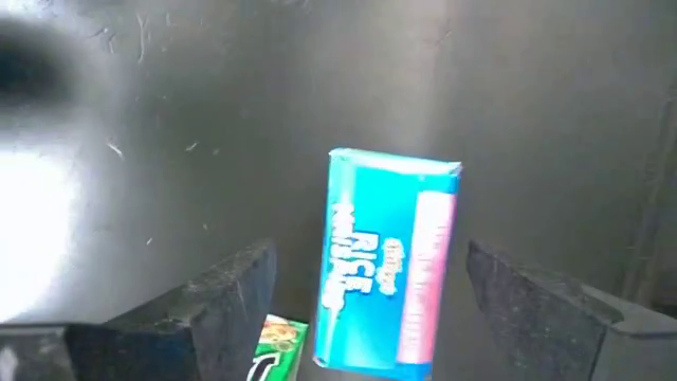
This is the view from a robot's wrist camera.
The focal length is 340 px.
What's the left/right, up/down, in/out move that gets the jaws onto the green cereal box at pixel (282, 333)? Use cm. Return JSON. Count left and up and forward as positive.

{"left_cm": 5.1, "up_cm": -11.7, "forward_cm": 9.3}

